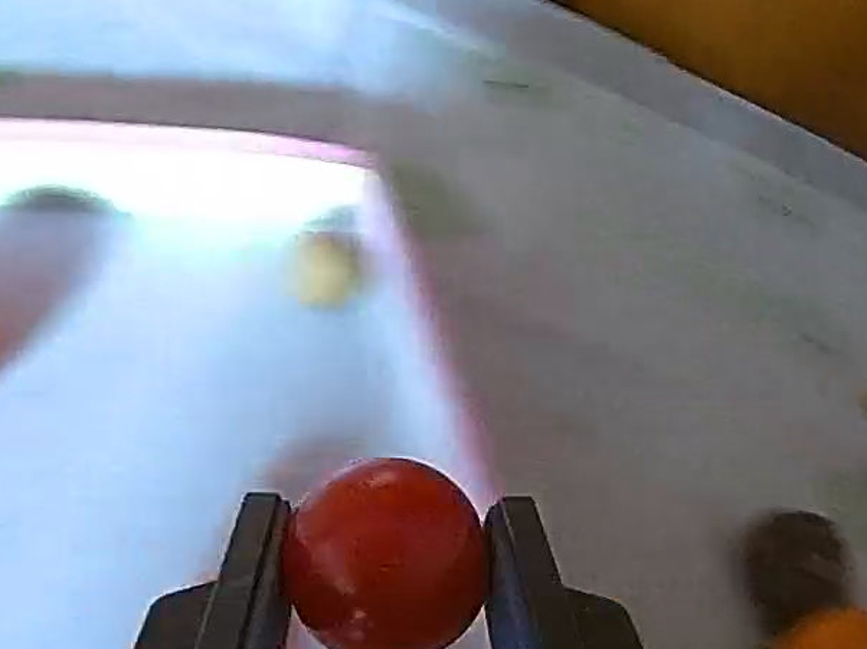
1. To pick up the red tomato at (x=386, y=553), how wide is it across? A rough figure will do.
0.03 m.
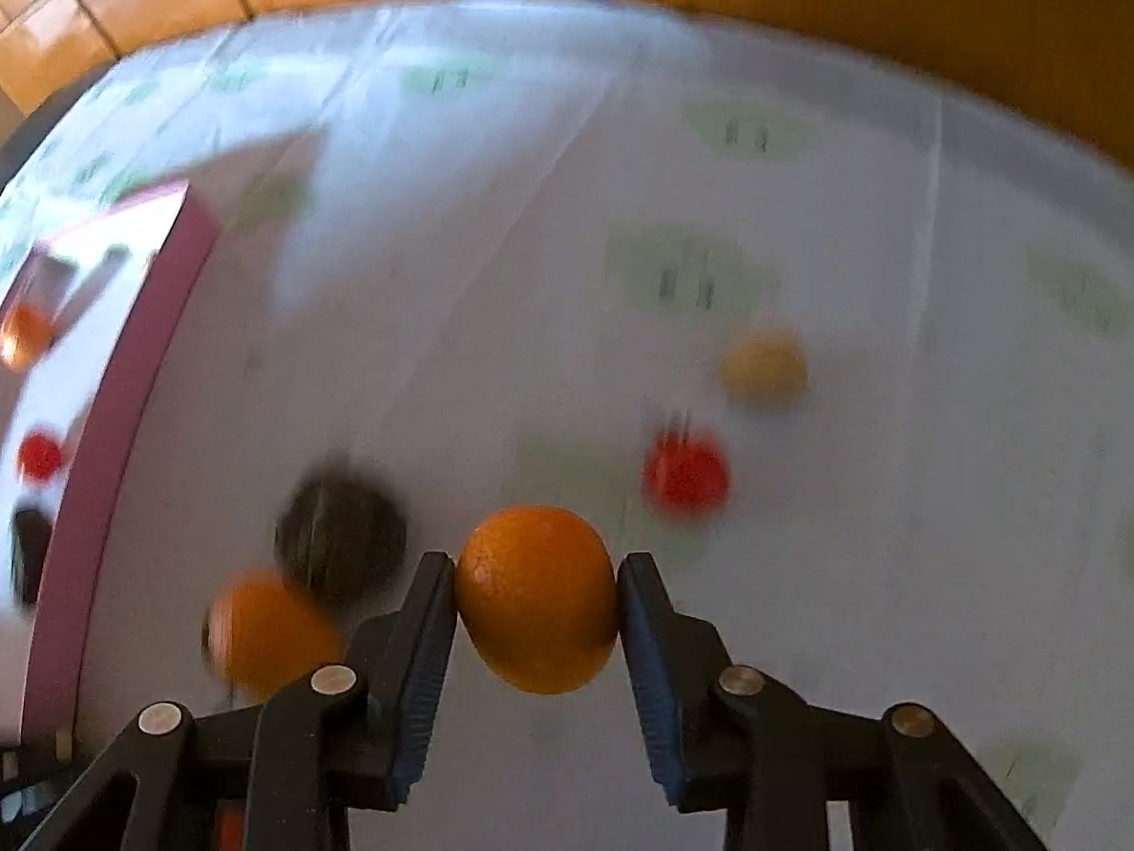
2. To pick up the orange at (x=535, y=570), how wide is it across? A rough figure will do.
0.03 m.
